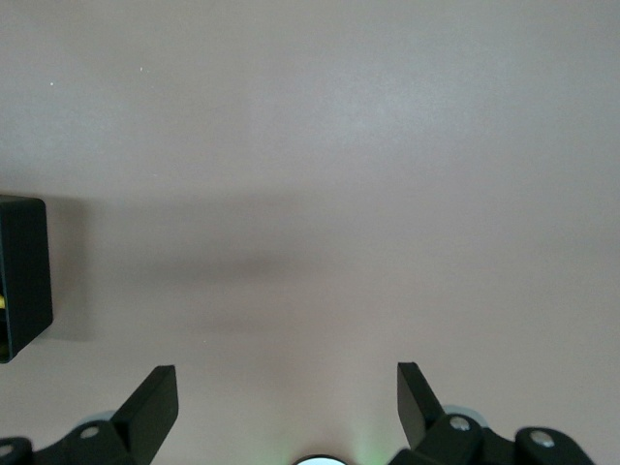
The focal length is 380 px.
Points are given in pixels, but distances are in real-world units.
What is the Euclidean distance between the spot at [388, 97] and the spot at [392, 331]?
Answer: 0.380 m
Estimate depth: the spot at [110, 276].
Answer: 0.634 m
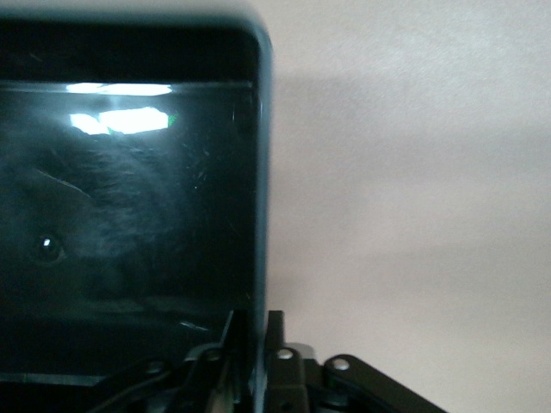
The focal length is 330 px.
What is the Euclidean distance between the spot at [235, 43] and the spot at [219, 365]?
Answer: 0.132 m
Estimate depth: the spot at [417, 202].
Answer: 0.232 m
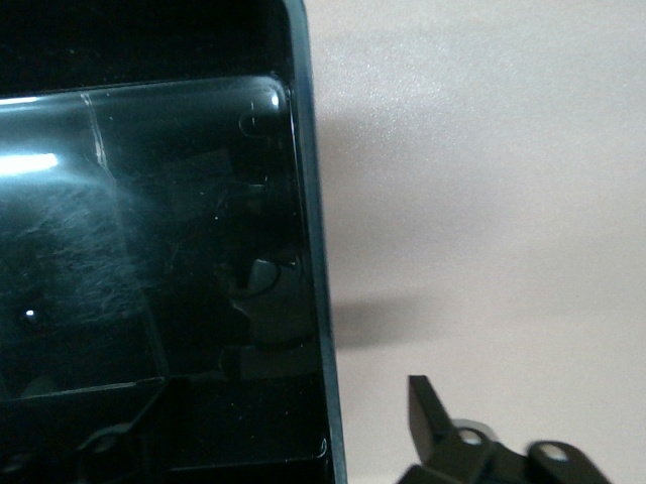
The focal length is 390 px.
What is the Euclidean distance between the spot at [76, 373] and the spot at [437, 158]?
Answer: 0.222 m
Estimate depth: the spot at [437, 158].
Answer: 0.188 m
